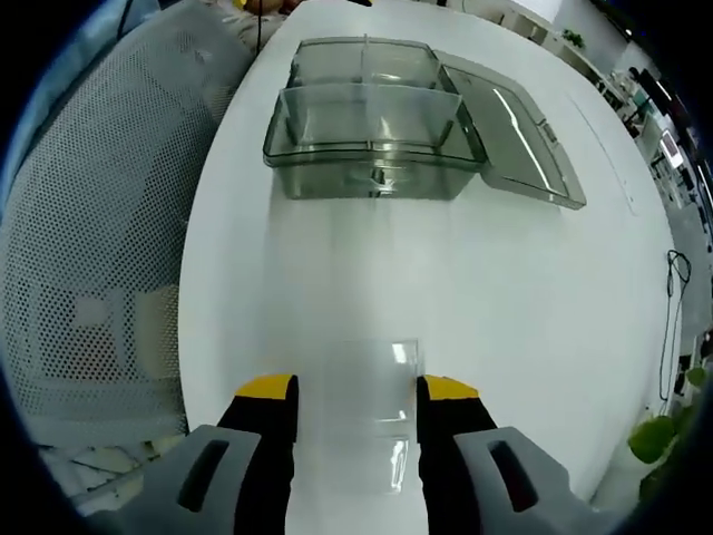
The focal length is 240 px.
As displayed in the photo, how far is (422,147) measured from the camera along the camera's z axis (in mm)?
153

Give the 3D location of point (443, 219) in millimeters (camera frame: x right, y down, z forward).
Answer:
(56, -34, 142)

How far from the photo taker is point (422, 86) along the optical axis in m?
0.162

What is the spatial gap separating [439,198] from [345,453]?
169 mm

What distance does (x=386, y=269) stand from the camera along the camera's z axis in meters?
0.134

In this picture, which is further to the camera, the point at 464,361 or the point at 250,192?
the point at 250,192

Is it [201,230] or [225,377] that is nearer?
[225,377]

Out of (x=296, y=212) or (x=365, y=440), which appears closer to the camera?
(x=365, y=440)

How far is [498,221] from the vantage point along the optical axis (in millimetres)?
143

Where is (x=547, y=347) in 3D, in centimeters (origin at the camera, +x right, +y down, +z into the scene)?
(13.8, 5.4, 12.3)

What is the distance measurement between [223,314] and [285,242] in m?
0.060

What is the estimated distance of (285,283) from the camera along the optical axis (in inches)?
5.18

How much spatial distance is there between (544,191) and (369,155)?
0.388ft

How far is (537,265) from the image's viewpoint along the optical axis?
0.136 m

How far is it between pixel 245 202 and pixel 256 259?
43 mm

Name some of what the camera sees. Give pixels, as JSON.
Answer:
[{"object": "open plastic box", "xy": [368, 145]}, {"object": "mesh chair", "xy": [100, 279]}]

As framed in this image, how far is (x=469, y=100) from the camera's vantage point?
13.6cm

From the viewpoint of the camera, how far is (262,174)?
148mm
